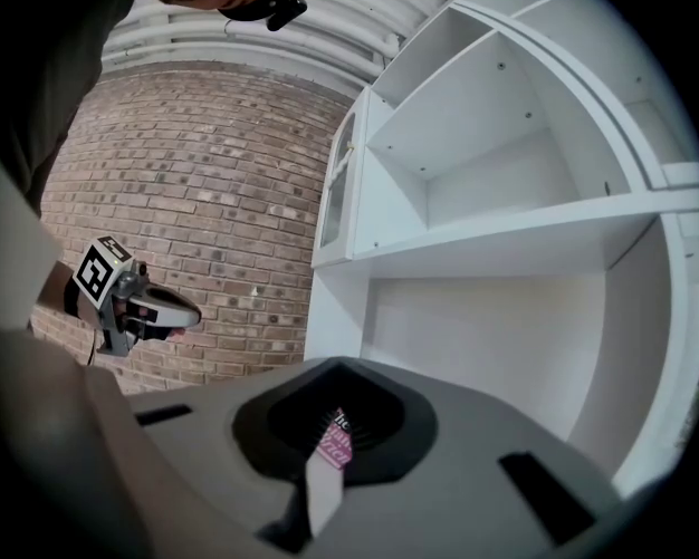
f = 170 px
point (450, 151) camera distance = 33.3 cm
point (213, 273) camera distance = 55.1 cm
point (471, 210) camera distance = 35.0 cm
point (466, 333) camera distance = 39.8 cm
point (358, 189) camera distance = 36.1 cm
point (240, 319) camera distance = 60.1 cm
